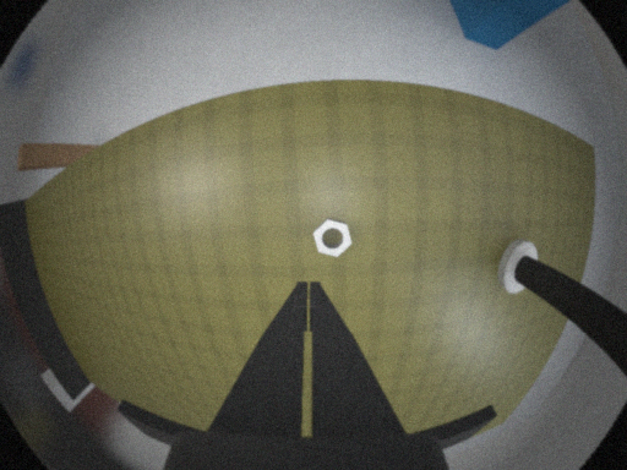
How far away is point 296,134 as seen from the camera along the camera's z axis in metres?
0.24

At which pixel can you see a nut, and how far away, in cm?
(332, 247), 25.6 cm

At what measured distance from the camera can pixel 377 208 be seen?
0.843 feet

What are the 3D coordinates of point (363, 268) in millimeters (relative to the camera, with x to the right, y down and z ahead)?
(64, 43, 275)

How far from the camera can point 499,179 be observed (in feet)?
0.76

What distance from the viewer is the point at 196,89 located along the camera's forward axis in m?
1.08

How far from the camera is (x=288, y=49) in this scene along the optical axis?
0.99 metres

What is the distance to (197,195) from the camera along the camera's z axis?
0.882 feet

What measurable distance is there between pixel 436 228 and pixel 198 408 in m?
0.67

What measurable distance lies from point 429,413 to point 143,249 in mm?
687

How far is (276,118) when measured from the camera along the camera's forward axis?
0.788 ft

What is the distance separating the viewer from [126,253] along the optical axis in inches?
11.92

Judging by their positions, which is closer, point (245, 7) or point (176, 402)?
point (176, 402)

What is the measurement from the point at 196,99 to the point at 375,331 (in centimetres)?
154.6

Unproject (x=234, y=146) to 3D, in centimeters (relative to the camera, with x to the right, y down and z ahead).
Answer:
(-10.0, -11.2, 25.1)

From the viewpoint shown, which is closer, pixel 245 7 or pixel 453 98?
pixel 453 98

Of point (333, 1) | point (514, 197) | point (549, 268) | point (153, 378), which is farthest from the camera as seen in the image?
point (333, 1)

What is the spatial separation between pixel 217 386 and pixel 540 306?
712 mm
